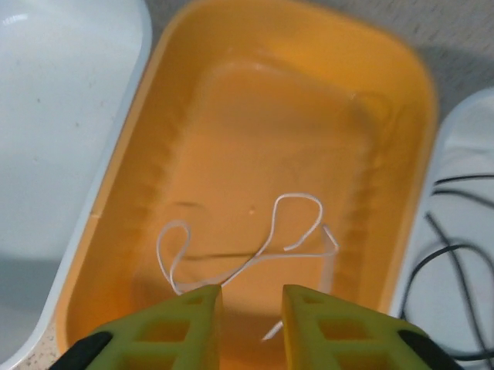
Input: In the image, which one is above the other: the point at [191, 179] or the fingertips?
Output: The point at [191, 179]
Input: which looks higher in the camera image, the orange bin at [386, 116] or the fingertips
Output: The orange bin at [386, 116]
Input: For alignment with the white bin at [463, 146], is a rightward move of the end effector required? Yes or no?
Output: Yes
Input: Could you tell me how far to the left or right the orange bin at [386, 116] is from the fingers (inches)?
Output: Right 3.7 inches
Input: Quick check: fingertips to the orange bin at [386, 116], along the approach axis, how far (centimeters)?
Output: Approx. 14.0 centimeters
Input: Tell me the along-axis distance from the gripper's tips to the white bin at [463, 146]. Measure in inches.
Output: Approx. 5.8 inches
